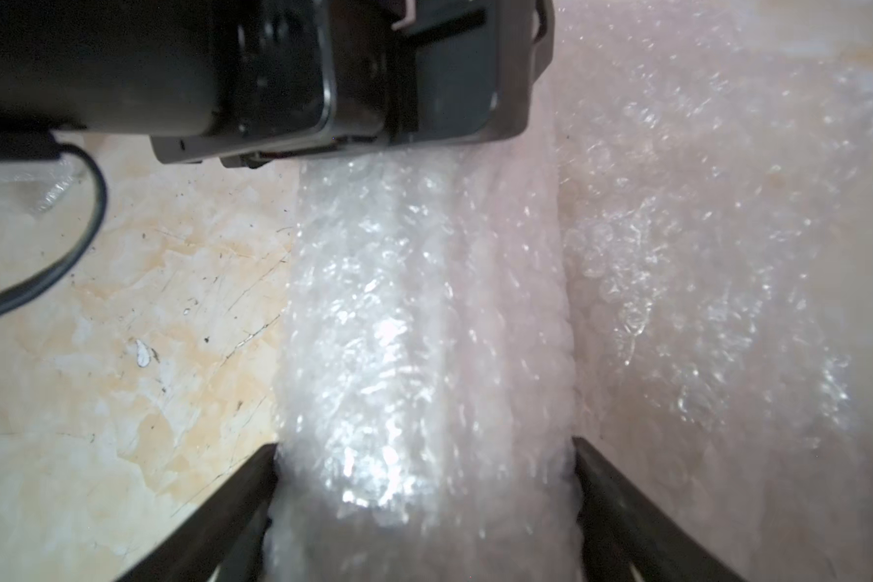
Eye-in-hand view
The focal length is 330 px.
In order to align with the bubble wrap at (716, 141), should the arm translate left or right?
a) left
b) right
b
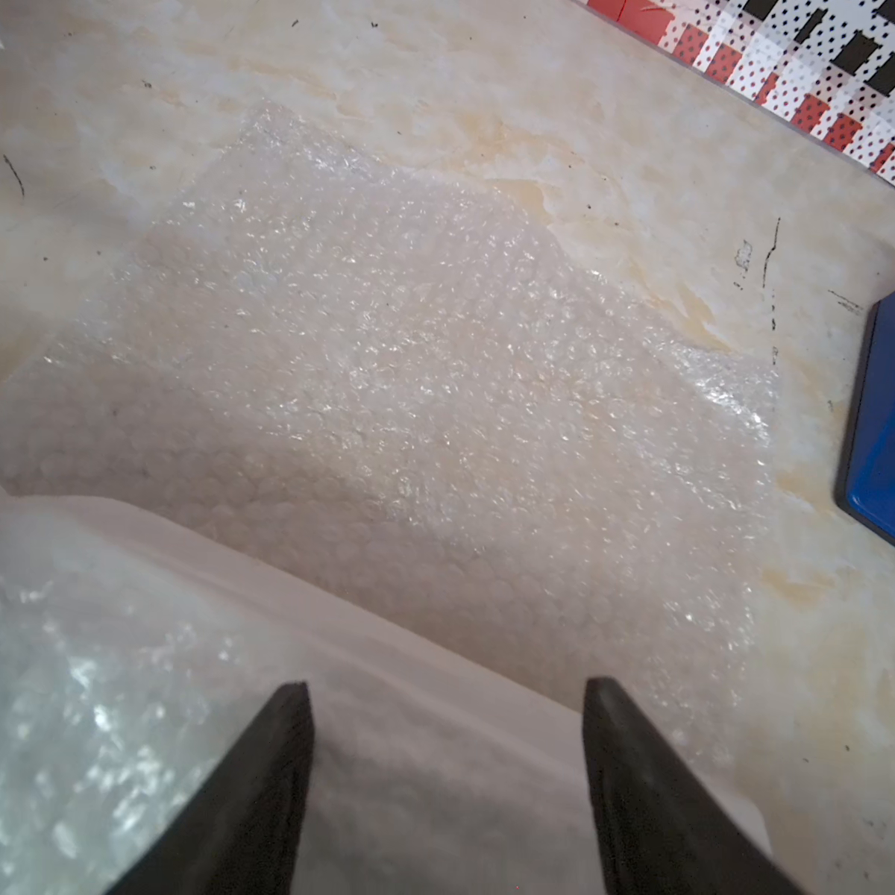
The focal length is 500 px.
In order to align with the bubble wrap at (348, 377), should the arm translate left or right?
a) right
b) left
b
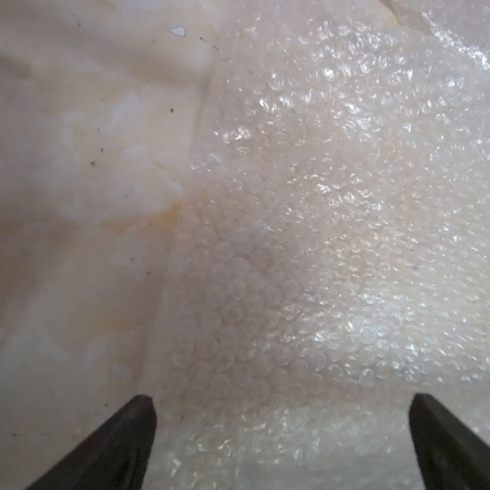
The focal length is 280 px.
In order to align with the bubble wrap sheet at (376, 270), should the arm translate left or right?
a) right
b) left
a
